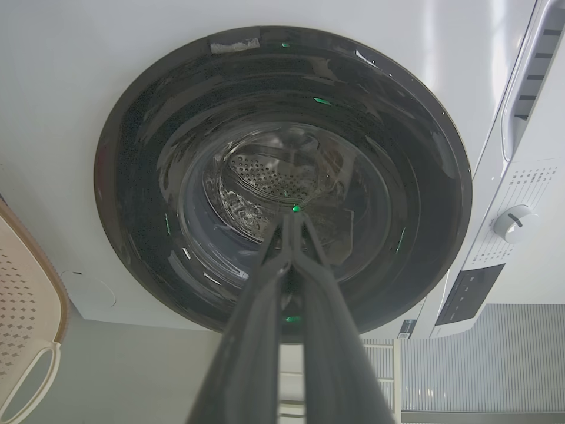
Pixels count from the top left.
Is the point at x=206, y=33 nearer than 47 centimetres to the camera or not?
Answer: yes
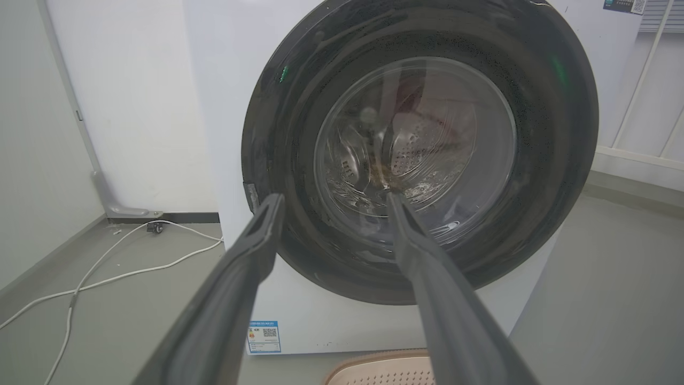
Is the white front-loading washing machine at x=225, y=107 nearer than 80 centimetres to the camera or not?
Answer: yes
